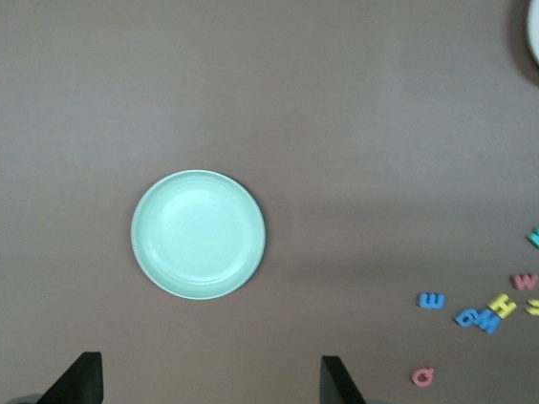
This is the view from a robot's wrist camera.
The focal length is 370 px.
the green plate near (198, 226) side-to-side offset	Left: 5 centimetres.
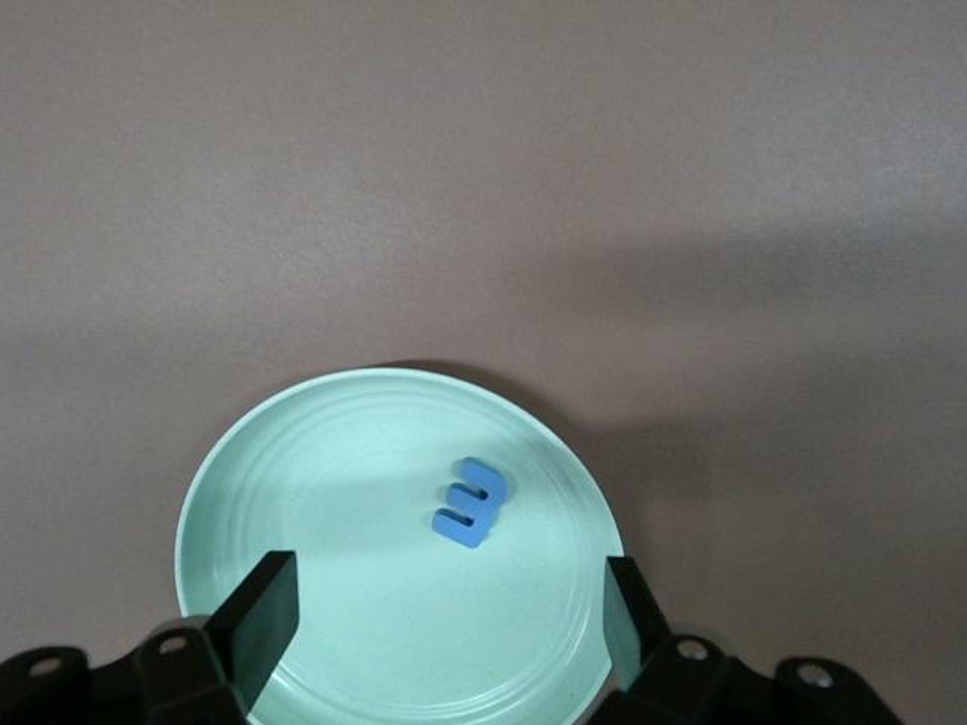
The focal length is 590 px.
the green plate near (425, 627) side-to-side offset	Left: 2 centimetres.
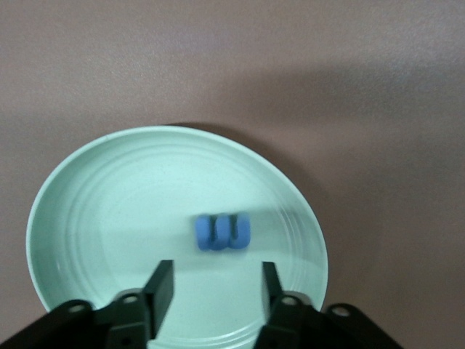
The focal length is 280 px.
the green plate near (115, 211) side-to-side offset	Left: 7 centimetres.
